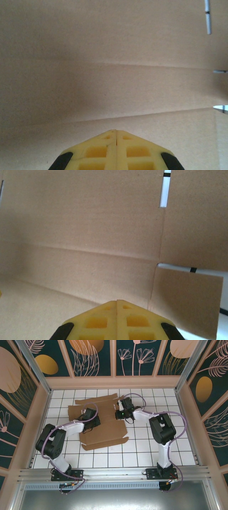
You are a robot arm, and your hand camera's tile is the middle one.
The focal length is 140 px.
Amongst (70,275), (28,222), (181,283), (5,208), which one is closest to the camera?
(181,283)

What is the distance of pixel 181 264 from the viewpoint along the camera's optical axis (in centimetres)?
11.8

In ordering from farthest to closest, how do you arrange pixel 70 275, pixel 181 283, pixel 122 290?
pixel 70 275 → pixel 122 290 → pixel 181 283

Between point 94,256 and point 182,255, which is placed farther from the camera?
point 94,256

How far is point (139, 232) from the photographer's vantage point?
136 millimetres

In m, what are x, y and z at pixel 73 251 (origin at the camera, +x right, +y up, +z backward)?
(-0.048, 0.006, -0.167)

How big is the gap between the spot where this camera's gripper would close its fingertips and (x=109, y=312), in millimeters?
21

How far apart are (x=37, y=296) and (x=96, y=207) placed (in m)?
0.138

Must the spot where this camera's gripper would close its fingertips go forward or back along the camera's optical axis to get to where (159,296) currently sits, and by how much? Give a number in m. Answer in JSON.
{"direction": "forward", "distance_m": 0.029}

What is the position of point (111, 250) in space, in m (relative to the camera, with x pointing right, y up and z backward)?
(-0.002, 0.007, -0.146)

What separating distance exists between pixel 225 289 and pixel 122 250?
8.8 cm

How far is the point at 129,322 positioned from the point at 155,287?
0.061 m

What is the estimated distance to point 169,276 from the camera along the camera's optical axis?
121 mm

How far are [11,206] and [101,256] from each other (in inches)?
7.67

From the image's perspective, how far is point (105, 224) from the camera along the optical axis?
0.152 meters

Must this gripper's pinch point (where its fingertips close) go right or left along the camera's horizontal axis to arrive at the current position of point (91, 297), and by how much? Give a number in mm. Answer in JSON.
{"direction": "left", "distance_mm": 26}

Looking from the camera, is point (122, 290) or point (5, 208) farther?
point (5, 208)

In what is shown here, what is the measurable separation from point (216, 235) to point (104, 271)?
10.3cm

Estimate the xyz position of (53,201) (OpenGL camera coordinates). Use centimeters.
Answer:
(-8.2, 7.5, -18.9)

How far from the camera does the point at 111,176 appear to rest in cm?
15.5

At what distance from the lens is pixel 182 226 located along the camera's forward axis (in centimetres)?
12.0

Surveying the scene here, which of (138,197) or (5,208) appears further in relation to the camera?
(5,208)

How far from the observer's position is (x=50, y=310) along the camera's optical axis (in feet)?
0.567

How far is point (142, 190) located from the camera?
0.139m

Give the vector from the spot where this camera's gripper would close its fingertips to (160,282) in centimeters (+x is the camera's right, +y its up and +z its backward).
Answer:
(3.9, 1.1, -3.0)

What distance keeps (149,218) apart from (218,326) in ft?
0.338

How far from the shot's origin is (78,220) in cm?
16.8
